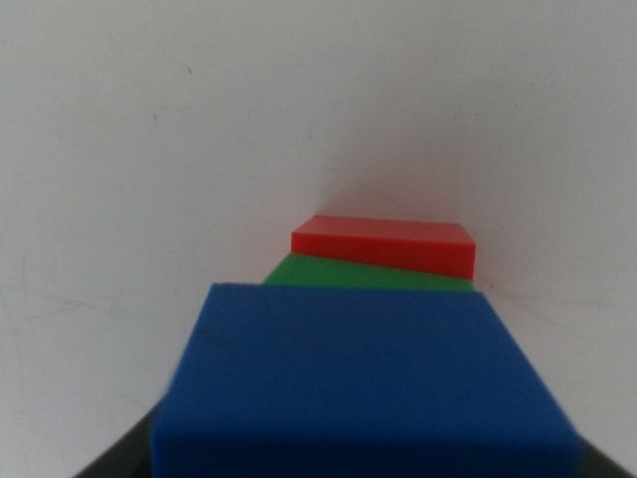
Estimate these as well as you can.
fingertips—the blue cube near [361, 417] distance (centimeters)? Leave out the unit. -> 2.0
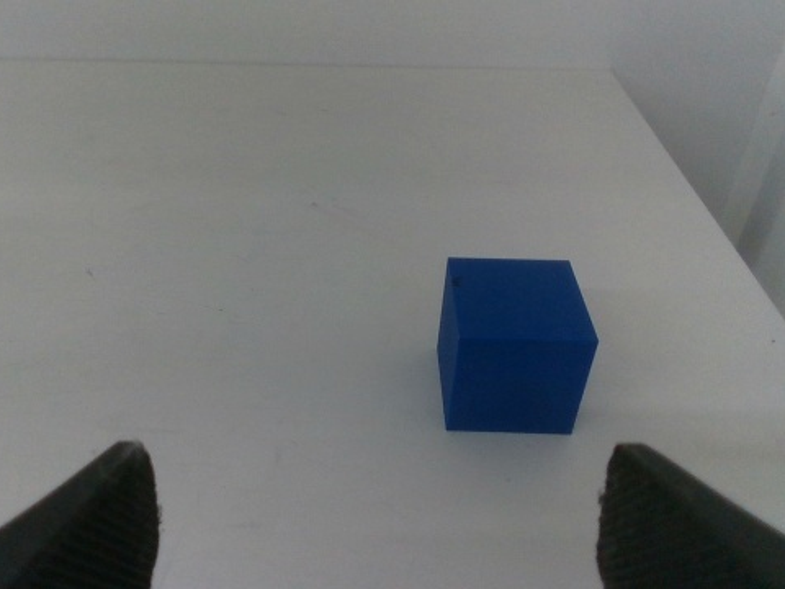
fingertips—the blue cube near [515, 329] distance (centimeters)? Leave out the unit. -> 16.7
